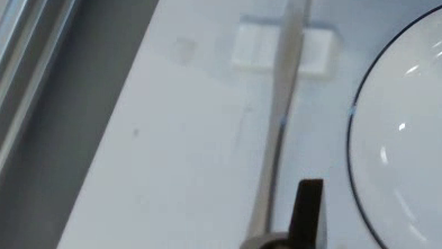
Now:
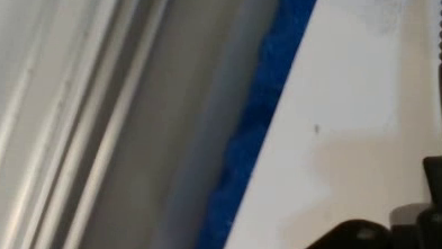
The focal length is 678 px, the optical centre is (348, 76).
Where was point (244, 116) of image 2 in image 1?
hidden
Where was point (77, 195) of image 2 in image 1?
out of view
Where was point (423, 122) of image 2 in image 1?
[206, 124]
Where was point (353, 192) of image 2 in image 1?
[158, 177]
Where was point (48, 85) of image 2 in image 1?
out of view
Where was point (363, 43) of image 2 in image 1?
[170, 72]
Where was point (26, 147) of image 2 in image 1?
out of view
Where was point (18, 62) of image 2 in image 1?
out of view
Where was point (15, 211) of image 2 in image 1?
out of view
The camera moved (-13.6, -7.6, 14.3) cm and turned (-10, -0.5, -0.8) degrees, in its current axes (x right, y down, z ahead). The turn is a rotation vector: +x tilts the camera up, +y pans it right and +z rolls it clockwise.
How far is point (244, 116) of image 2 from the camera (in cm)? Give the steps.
Same point in image 1: hidden, so can't triangulate
Depth by eye ≈ 63.3 cm
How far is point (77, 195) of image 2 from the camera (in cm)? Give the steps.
Same point in image 1: out of view, so can't triangulate
Depth by eye ≈ 44.7 cm
